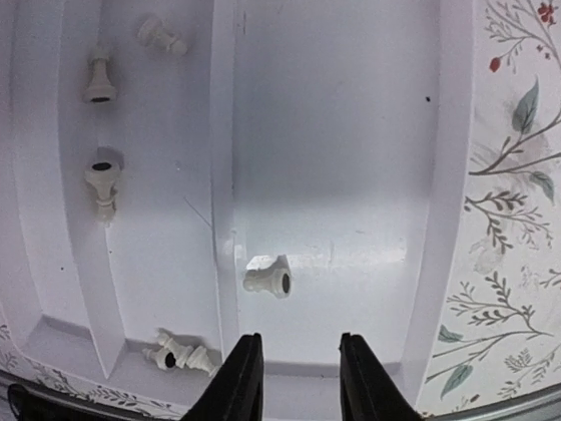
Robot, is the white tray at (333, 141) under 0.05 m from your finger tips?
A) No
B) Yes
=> A)
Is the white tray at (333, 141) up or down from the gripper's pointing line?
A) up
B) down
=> A)
